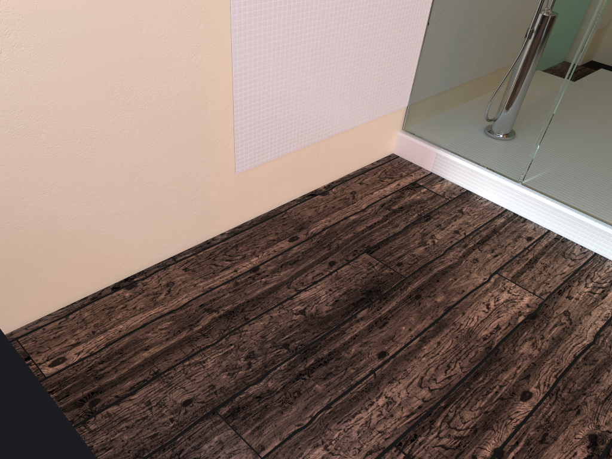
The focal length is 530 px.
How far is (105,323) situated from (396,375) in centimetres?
97

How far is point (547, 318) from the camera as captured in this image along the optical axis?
75.5 inches

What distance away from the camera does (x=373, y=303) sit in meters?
1.92

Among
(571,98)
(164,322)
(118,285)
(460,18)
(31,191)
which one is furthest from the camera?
(460,18)

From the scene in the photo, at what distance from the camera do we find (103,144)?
5.09 ft

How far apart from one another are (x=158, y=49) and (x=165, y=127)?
0.81 feet

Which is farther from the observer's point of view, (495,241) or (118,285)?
(495,241)

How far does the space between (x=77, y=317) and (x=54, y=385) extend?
0.87ft

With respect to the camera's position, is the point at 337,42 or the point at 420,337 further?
the point at 337,42

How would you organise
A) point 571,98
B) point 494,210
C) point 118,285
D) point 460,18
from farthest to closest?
point 494,210, point 460,18, point 571,98, point 118,285

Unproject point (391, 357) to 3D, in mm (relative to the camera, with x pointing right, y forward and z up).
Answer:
(282, 1740, -352)

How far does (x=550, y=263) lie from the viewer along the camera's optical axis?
7.08ft

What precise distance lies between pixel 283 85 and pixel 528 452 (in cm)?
145

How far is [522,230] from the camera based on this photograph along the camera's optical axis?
2319 mm

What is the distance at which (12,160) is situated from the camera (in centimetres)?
139

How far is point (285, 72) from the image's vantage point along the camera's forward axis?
1.91 meters

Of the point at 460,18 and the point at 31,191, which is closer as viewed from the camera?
the point at 31,191

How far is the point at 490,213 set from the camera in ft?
7.90

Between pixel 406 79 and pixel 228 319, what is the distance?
56.4 inches

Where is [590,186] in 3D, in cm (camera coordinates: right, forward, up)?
(115, 214, 26)

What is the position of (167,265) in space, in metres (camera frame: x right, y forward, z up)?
(-0.52, 2.00, -0.05)

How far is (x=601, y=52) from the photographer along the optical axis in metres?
1.90

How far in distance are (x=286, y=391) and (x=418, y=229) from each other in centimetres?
100
